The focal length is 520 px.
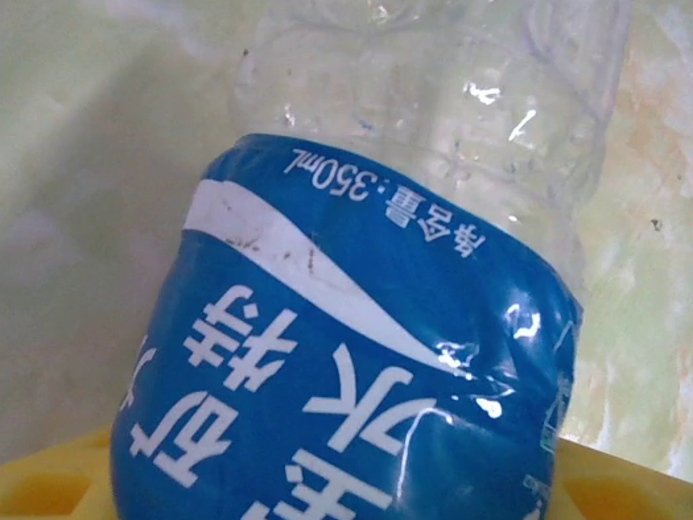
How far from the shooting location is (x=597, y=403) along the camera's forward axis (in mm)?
135

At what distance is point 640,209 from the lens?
14.8cm

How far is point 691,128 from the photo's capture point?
159mm

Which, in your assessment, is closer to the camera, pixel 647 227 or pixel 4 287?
pixel 4 287

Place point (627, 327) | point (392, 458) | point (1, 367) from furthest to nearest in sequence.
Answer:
point (627, 327) > point (1, 367) > point (392, 458)

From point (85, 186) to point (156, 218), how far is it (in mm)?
16

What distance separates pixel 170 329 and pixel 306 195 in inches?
0.85

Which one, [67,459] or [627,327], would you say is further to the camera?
[627,327]

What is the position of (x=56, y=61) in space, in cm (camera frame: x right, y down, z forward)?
(-6.2, -4.3, 10.6)

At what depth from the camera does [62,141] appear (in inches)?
4.12

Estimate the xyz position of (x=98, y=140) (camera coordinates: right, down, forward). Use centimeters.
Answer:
(-5.3, -2.5, 10.7)

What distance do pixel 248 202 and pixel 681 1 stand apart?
0.568ft

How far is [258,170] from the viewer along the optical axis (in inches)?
2.43

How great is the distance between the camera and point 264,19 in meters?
0.120

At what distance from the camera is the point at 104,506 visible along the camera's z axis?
0.185 ft

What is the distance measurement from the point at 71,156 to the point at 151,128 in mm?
17

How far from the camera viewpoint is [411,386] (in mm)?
52

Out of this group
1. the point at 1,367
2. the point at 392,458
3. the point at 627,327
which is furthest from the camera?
the point at 627,327

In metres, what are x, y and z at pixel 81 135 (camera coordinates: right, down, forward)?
(-0.056, -0.026, 0.106)

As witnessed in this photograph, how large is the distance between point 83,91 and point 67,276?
0.040m

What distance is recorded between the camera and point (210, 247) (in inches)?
2.35

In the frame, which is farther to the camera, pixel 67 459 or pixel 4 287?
pixel 4 287

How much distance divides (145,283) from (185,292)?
0.171 ft
